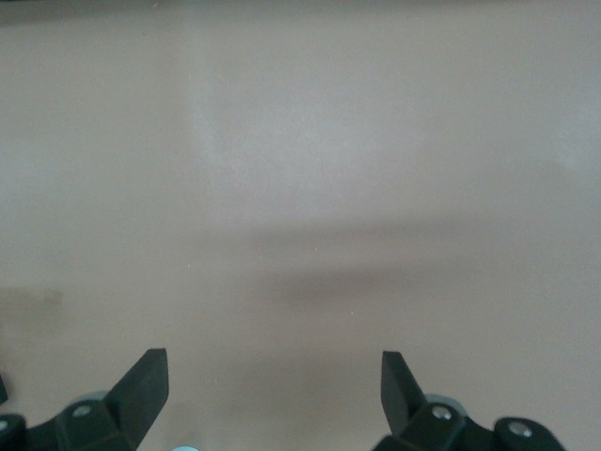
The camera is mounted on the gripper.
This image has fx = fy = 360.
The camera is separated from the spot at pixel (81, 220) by 57.9 centimeters.
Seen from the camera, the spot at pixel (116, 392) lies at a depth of 11.9 centimeters.
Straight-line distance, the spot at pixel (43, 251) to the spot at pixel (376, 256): 53.8 centimeters.
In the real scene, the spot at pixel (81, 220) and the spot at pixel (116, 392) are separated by 55.0 centimeters, point to point.
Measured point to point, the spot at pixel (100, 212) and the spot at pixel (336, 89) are 41.8 centimeters apart.
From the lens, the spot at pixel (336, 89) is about 54.1 centimeters away.
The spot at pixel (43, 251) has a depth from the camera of 58.7 centimeters.
